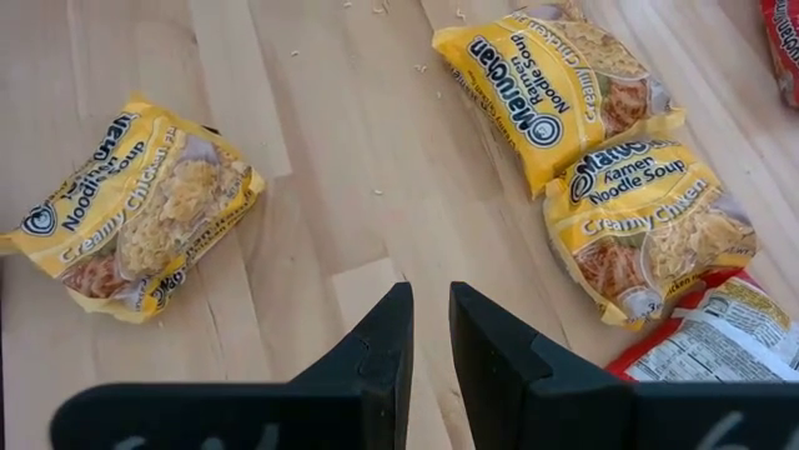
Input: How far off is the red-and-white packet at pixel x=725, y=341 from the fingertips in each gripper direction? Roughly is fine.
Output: 17 centimetres to the right, 8 centimetres down, 9 centimetres forward
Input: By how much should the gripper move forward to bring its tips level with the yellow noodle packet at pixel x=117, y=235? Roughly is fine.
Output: 12 centimetres
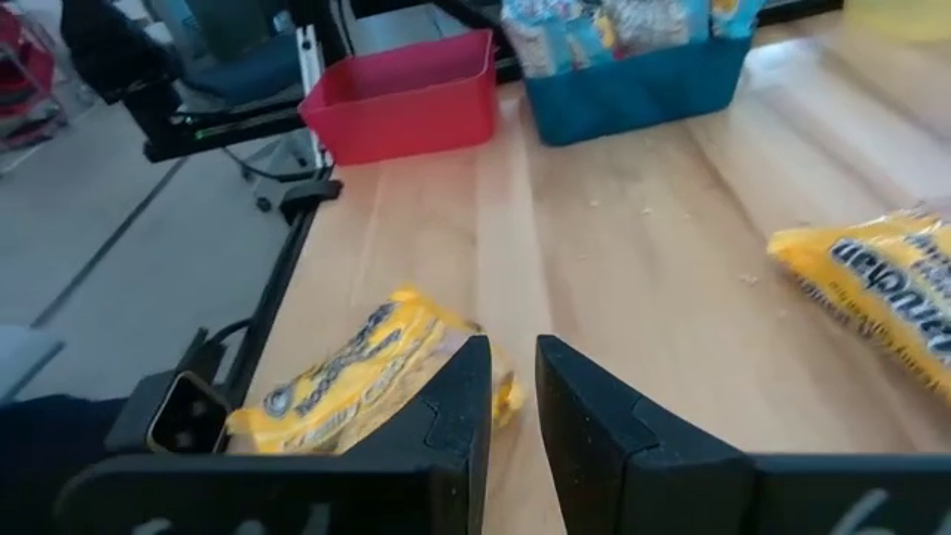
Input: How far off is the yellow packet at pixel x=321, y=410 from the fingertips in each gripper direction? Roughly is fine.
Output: 9 centimetres to the left, 9 centimetres down, 10 centimetres forward
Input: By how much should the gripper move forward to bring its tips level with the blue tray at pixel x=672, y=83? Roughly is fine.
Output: 34 centimetres
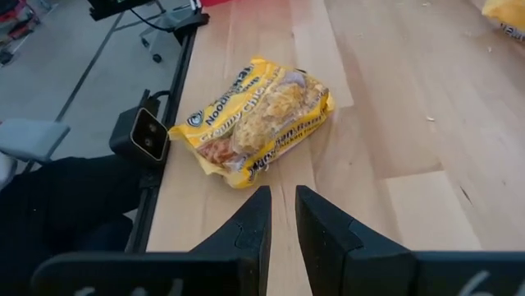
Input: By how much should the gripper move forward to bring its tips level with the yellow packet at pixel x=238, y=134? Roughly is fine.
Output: 11 centimetres
